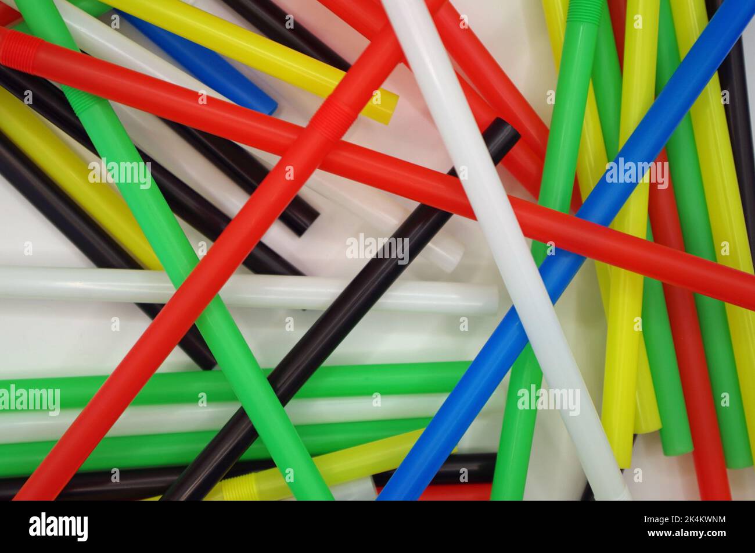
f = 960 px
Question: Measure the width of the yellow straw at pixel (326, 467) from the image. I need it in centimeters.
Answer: 0.6 cm

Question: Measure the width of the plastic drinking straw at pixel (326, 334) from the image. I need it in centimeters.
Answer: 0.6 cm

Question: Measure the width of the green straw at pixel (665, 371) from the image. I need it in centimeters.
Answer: 0.5 cm

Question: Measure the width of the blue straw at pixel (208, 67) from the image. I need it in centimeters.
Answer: 0.6 cm

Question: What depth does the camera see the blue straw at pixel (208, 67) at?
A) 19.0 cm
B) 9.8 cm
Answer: A

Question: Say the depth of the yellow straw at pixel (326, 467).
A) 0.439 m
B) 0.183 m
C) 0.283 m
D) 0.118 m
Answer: B

